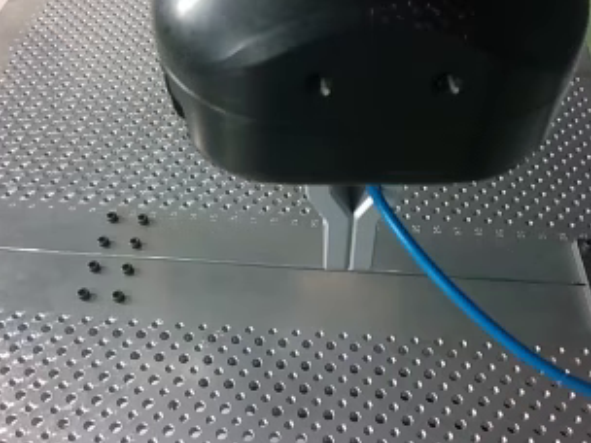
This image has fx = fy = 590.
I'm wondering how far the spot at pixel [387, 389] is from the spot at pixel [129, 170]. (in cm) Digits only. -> 35.0
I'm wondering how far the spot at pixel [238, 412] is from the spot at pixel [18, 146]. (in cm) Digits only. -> 39.4
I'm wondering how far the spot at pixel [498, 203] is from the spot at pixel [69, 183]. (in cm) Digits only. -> 43.8
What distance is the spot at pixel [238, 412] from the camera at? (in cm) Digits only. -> 45.1
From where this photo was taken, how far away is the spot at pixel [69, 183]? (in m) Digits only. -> 0.612
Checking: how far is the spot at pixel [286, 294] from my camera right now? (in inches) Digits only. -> 20.6
